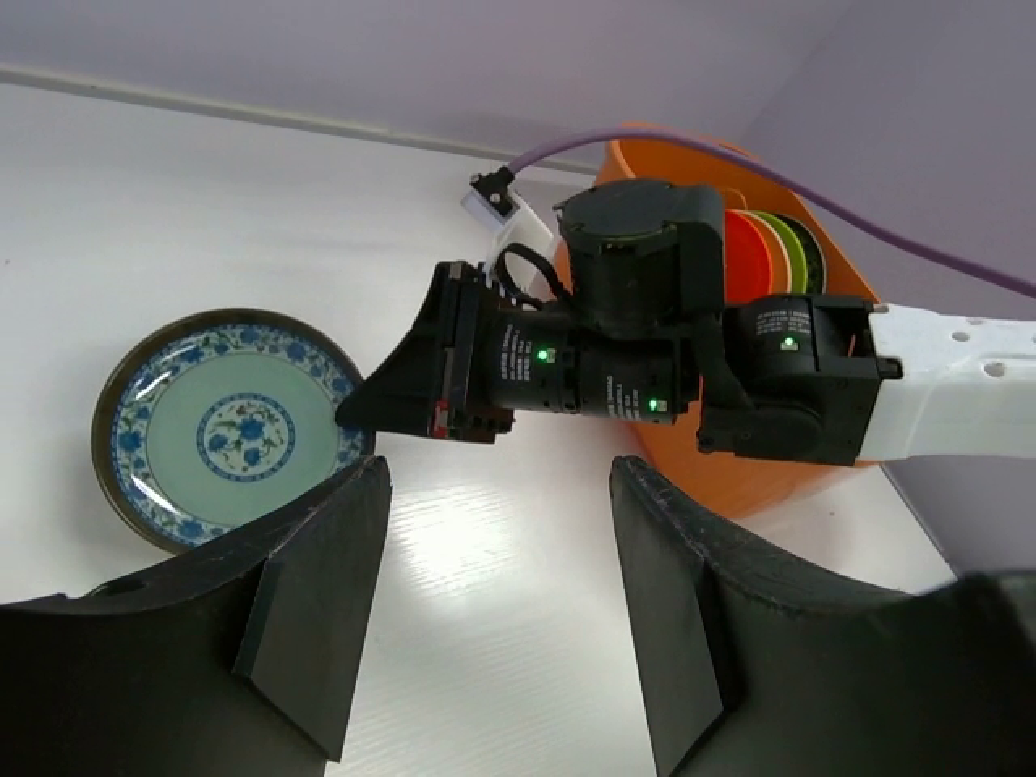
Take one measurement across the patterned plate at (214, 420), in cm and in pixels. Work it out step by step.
Physical span ≈ 15.0 cm
Edge pixels: (99, 478), (343, 356)
Apparent span = √((343 - 99)² + (478 - 356)²) = 273 px
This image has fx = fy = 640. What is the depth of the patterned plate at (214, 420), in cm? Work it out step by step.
Depth = focal length · physical span / apparent span = 640 · 15.0 / 273 = 35.2 cm
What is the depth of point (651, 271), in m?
0.258
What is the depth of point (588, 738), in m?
0.409
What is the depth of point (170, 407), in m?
0.367
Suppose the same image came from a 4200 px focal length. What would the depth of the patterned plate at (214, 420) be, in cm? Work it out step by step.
Depth = focal length · physical span / apparent span = 4200 · 15.0 / 273 = 230.8 cm
